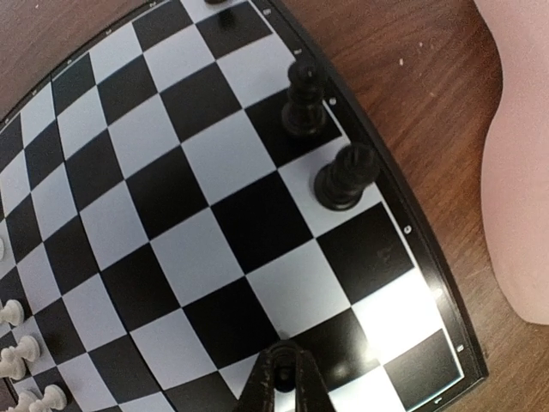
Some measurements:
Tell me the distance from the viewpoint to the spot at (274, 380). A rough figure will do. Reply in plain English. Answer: The distance from the camera to the spot at (274, 380) is 0.08 metres.
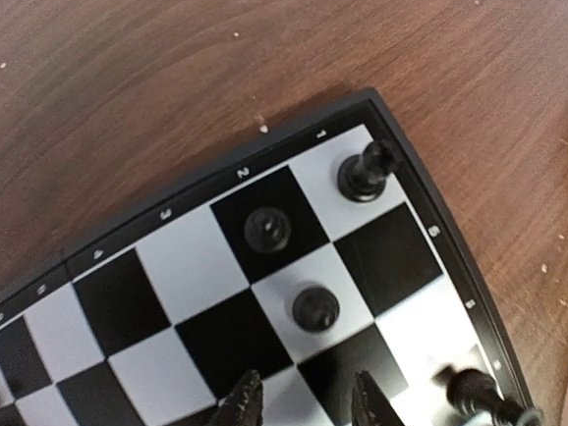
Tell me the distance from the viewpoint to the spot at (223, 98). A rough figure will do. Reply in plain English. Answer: The distance from the camera to the spot at (223, 98) is 0.14 metres.
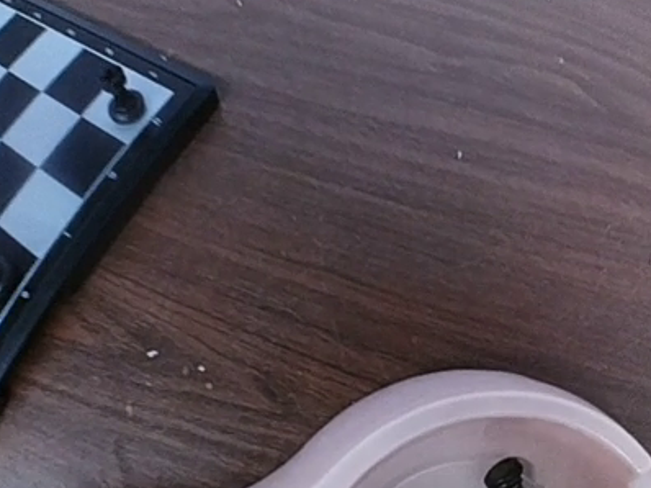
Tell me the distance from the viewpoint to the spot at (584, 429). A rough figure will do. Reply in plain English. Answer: The distance from the camera to the spot at (584, 429) is 0.16 metres.
